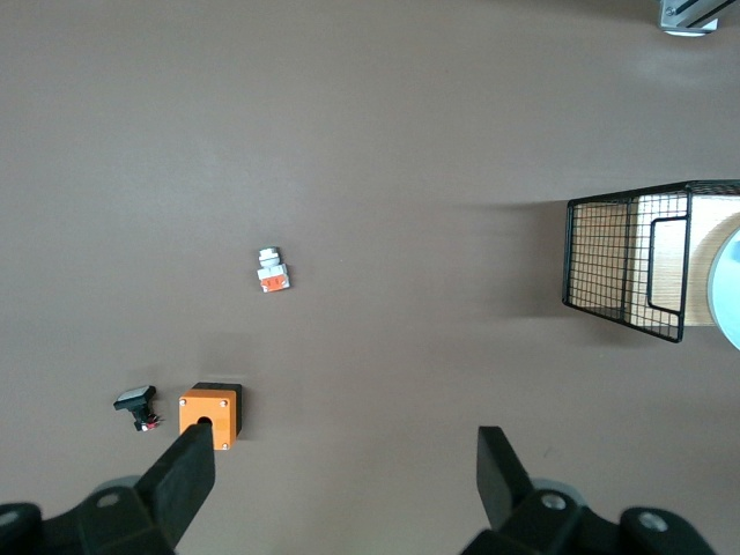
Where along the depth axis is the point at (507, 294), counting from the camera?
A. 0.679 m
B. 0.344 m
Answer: A
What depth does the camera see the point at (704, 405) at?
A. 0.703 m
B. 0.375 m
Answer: A
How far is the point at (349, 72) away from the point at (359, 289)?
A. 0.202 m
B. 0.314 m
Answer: B
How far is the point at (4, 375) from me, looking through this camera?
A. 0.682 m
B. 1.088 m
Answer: A
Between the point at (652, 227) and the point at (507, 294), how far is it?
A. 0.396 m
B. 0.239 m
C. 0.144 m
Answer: B
